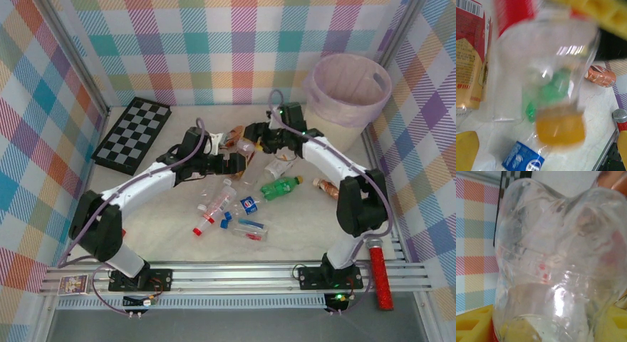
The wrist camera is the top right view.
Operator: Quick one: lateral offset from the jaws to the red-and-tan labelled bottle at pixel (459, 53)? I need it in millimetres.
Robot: left: 99 millimetres
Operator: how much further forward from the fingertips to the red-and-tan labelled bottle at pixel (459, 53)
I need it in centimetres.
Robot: 9 centimetres
